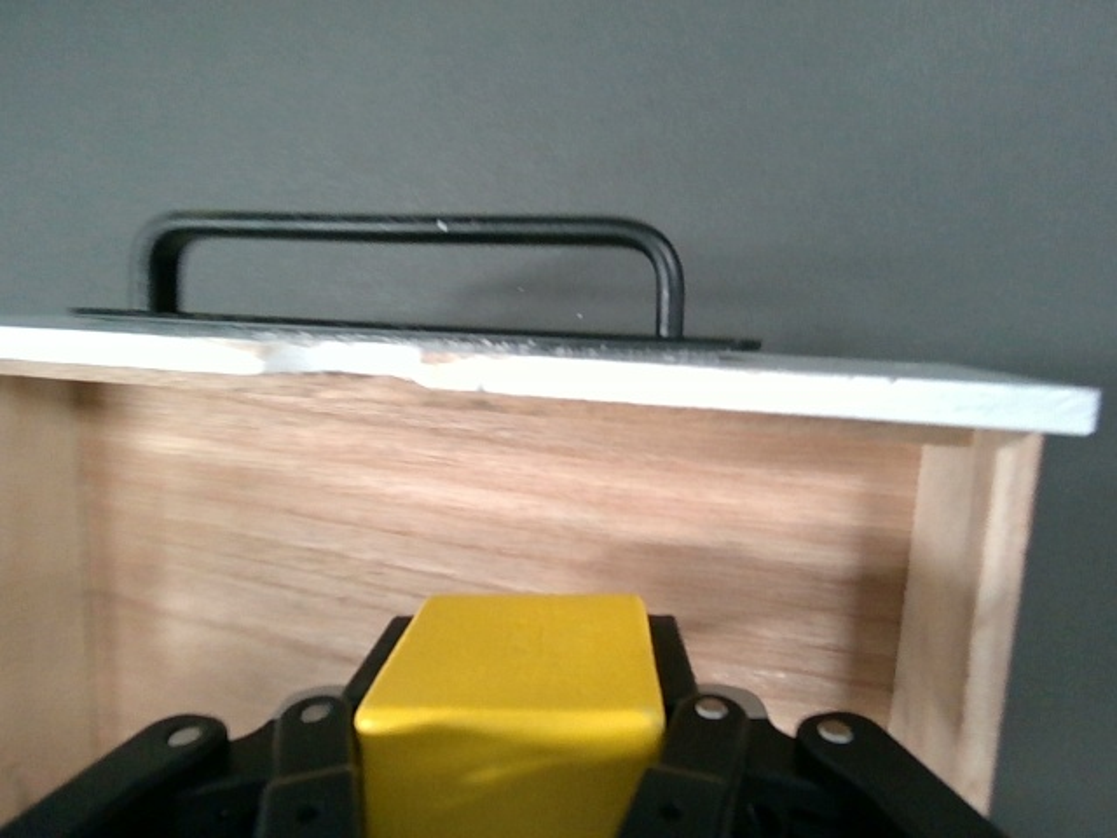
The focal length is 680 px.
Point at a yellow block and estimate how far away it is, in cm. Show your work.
Pixel: (510, 720)
Opposite edges: (355, 716), (662, 716)
Size in pixels = 662 − 355 = 307 px
Actual size ≈ 4.8 cm
Depth = focal length × actual size ÷ size in pixels = 680 × 4.8 ÷ 307 = 10.6 cm
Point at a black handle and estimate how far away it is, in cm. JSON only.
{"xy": [177, 231], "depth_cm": 20.1}
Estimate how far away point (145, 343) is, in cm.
17.8
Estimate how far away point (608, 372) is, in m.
0.15
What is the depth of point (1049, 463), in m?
0.30
